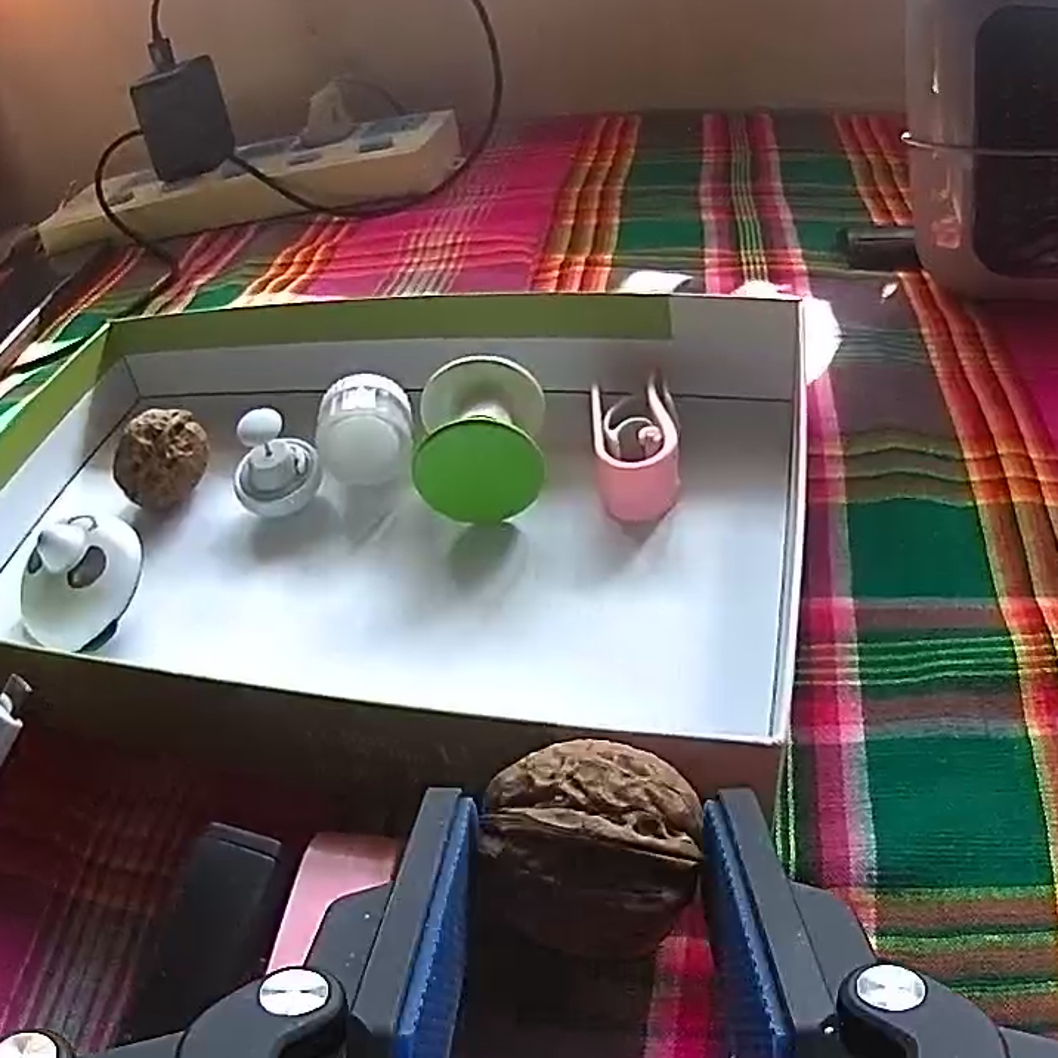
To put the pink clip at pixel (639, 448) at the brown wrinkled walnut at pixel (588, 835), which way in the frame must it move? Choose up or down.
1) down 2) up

1) down

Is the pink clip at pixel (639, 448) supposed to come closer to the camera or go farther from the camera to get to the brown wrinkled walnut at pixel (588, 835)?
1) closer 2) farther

1) closer

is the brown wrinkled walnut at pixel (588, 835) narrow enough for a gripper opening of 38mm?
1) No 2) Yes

2) Yes

